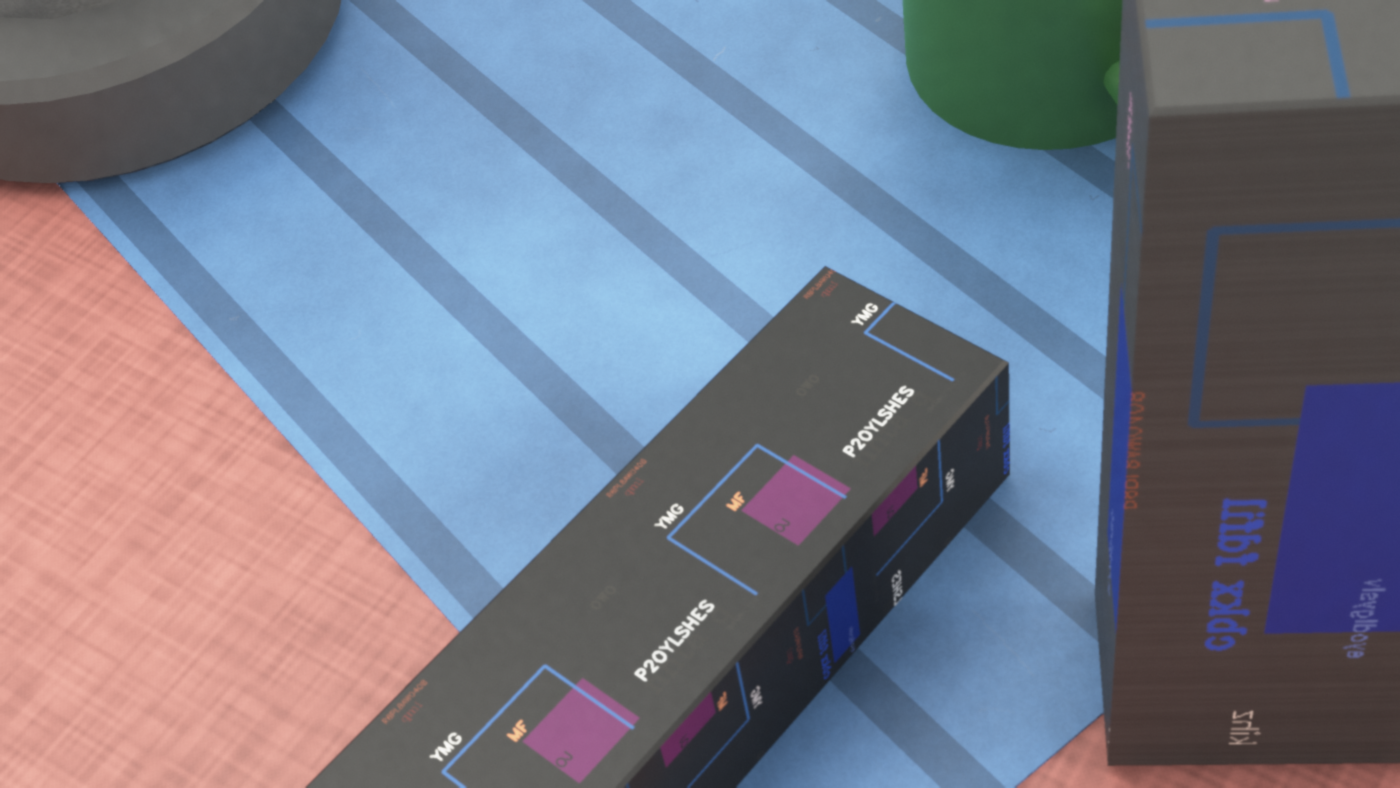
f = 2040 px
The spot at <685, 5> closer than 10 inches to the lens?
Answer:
no
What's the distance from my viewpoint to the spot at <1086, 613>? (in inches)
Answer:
15.9
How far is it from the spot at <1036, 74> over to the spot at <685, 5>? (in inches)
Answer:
4.3
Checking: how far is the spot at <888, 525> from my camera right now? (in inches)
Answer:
15.3
